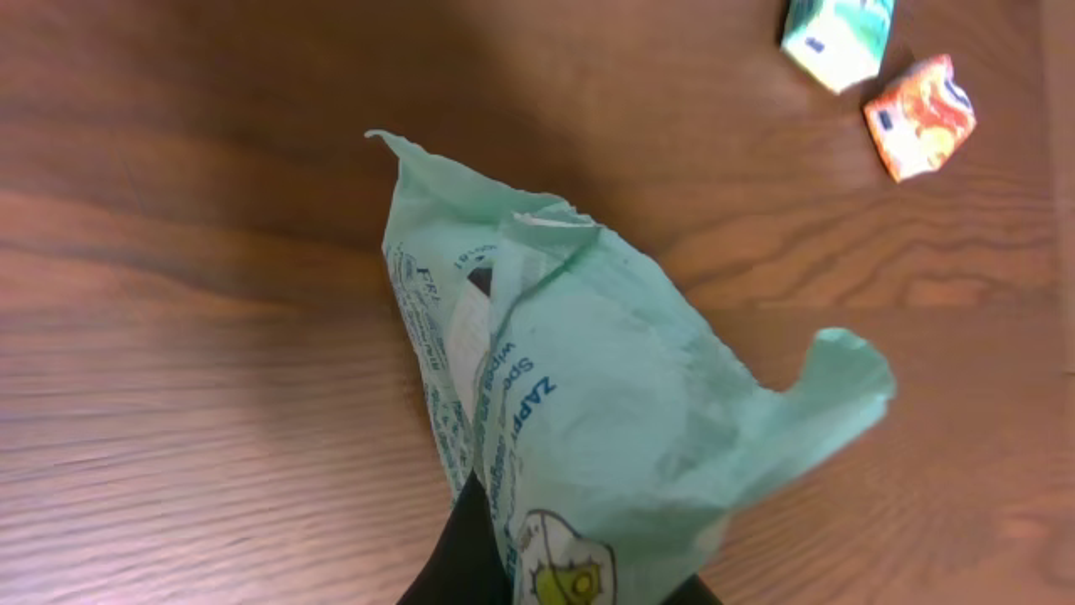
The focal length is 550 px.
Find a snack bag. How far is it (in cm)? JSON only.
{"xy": [919, 116], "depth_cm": 33.4}
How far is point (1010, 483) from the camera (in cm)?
41.3
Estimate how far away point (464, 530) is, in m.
0.066
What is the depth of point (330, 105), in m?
0.177
